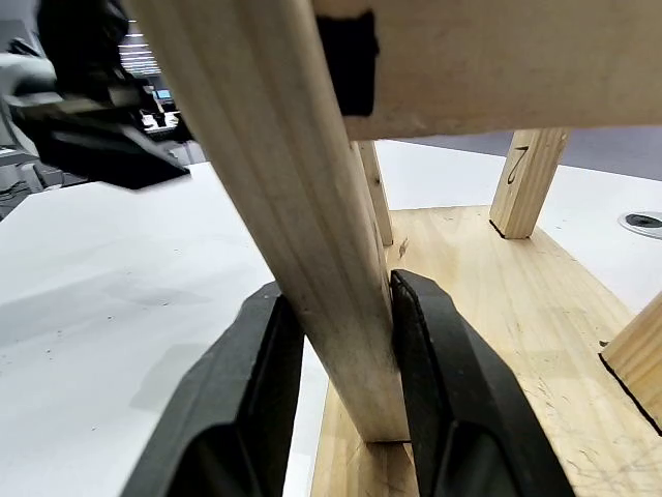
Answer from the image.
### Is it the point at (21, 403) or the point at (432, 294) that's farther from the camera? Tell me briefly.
The point at (21, 403).

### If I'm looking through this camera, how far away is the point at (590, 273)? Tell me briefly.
Approximately 8.2 in.

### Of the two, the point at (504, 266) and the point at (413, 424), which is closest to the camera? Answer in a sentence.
The nearer one is the point at (413, 424).

